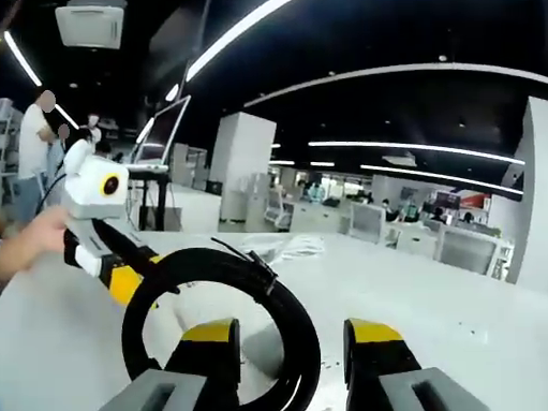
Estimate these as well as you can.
how far away is the spot at pixel column 443, row 270 from the camera in this shot
a) 0.3 m
b) 0.6 m
Answer:
b) 0.6 m
Is it the case that the spot at pixel column 200, row 159 lies farther from the camera than the spot at pixel column 188, row 197?
a) Yes
b) No
Answer:
a) Yes
Determine whether the spot at pixel column 428, row 135 is located at a distance greater than 5 m from the camera.
a) No
b) Yes
Answer:
a) No
What depth would a depth sensor at the camera report for the spot at pixel column 242, row 112?
a) 4.8 m
b) 1.0 m
c) 2.8 m
d) 1.6 m
Answer:
a) 4.8 m
Give me the depth of the spot at pixel column 343, row 297.
a) 0.2 m
b) 0.4 m
Answer:
b) 0.4 m
Measure the spot at pixel column 343, row 297 to the spot at pixel column 242, row 112, straight line.
a) 14.7 m
b) 5.0 m
c) 8.6 m
Answer:
b) 5.0 m
